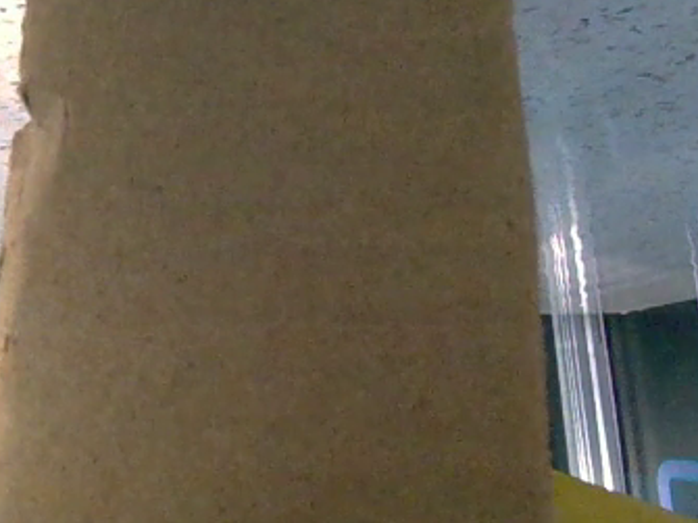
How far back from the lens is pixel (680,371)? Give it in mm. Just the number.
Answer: 786
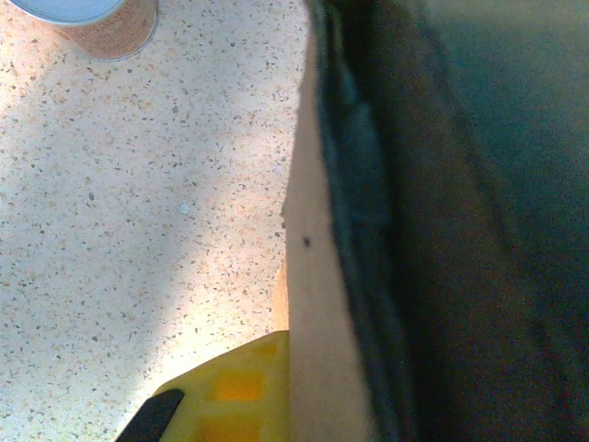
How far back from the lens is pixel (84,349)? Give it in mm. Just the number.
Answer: 263
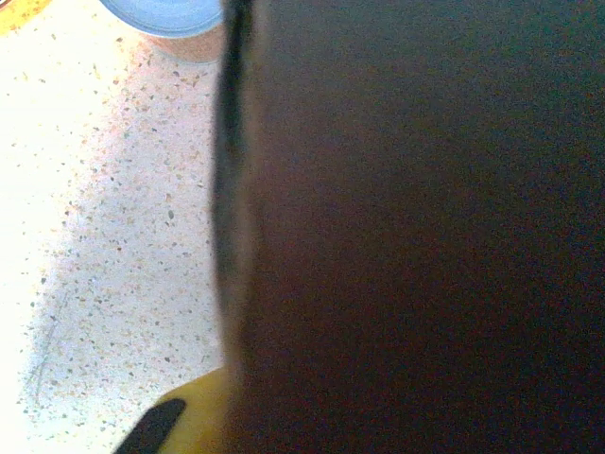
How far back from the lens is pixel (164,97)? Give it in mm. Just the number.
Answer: 222
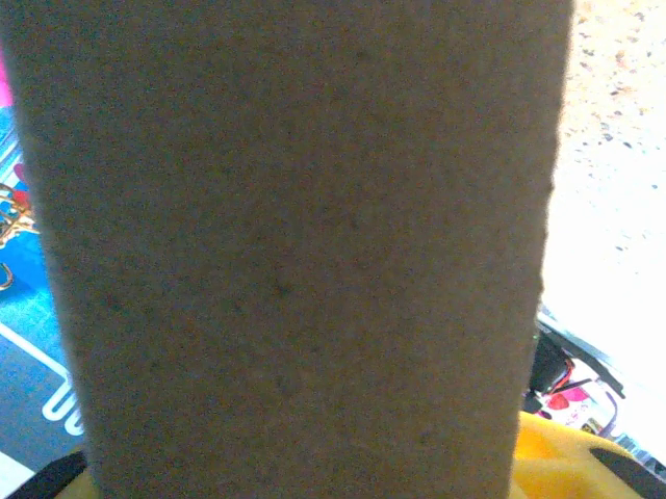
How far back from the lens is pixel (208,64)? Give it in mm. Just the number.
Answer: 44
